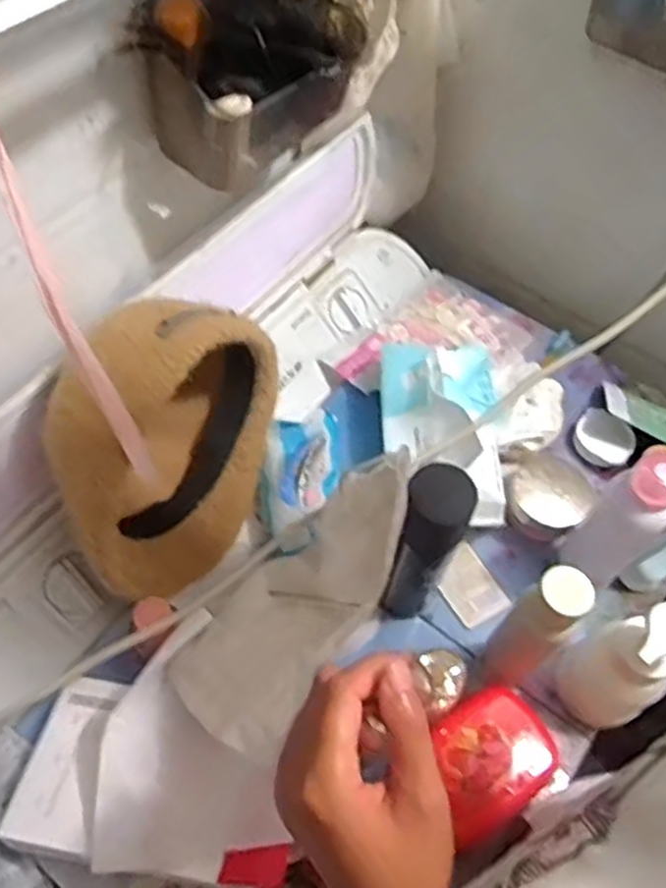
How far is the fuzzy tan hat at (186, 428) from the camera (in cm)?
63.3
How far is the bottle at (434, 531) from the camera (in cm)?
60.7
